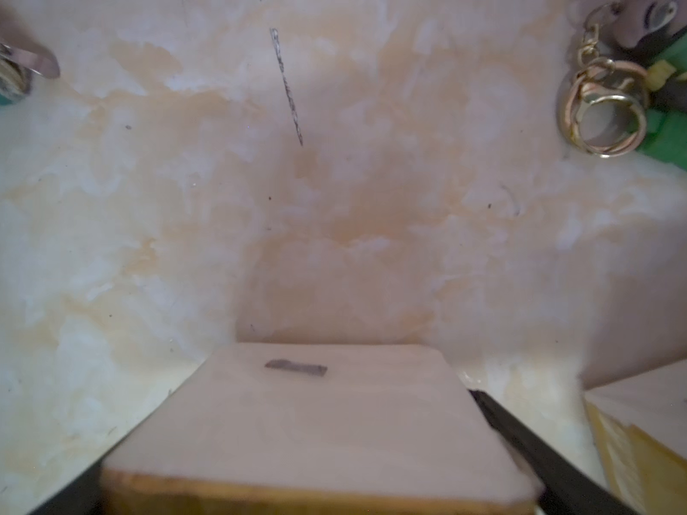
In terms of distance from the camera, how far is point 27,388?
0.389ft

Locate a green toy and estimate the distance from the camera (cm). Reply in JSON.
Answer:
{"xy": [605, 112], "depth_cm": 11.8}

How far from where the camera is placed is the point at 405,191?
0.389ft

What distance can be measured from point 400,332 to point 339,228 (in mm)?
48

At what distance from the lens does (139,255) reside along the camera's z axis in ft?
0.380

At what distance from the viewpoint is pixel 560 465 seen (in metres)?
0.066

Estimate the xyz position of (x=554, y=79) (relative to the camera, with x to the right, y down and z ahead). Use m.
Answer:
(0.082, -0.065, 0.117)

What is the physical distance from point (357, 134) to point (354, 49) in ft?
0.101

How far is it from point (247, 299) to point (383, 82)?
0.324 ft

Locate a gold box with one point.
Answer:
(311, 415)

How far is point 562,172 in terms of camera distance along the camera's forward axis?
121mm

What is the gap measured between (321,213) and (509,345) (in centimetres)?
9.3

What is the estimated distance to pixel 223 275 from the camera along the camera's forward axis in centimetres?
11.8

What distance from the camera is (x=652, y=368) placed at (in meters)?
0.129

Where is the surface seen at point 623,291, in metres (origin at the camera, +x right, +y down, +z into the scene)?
(0.114, 0.013, 0.126)

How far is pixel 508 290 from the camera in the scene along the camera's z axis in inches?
4.88
